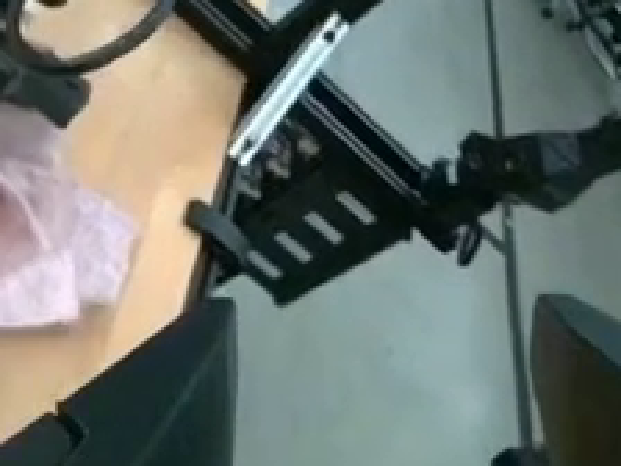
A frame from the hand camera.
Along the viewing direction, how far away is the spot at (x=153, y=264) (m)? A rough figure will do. 0.61 metres
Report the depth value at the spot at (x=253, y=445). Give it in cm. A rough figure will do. 189 centimetres
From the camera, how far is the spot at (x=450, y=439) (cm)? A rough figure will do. 243 centimetres
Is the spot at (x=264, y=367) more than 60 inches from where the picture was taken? Yes
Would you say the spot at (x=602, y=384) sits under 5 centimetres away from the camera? No
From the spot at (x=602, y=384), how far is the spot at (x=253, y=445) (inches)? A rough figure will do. 73 inches
